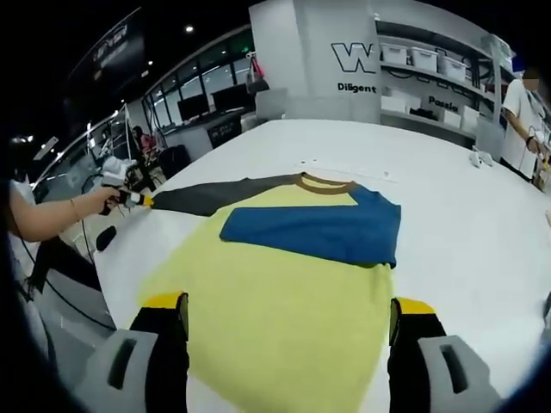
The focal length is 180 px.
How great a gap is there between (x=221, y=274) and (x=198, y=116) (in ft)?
10.16

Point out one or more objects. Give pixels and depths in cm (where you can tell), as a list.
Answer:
- pale yellow long-sleeved cloth shirt (284, 318): 19.2 cm
- broad white table (448, 215)
- dark grey sleeve (207, 196): 42.8 cm
- blue sleeve (318, 231): 28.9 cm

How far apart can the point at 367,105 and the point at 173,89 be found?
4.87 m

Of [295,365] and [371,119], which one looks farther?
[371,119]

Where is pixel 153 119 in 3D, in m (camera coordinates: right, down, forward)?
(-4.461, -3.272, 4.276)

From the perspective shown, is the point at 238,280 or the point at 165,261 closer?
the point at 238,280

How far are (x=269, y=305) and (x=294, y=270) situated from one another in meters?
0.06

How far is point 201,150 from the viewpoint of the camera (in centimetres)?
206.3

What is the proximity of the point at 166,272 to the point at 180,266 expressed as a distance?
32mm

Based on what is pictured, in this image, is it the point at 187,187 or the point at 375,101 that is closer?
the point at 187,187

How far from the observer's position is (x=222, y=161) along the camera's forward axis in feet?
2.01

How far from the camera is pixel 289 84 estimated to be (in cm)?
202.4

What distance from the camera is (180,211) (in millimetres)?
401

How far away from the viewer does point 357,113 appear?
82.06 inches

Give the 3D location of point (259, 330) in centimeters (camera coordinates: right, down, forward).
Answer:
(-3.1, 13.6, 18.2)

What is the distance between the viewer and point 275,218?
32.4cm

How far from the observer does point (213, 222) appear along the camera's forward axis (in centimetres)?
34.0

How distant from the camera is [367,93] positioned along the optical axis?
1857 mm
